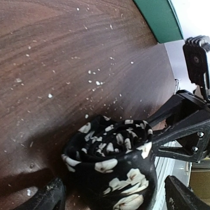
the move, not forward, that aims the claw at the roll at 109,160, in centimetres? 0.3 centimeters left, 2.8 centimeters up.
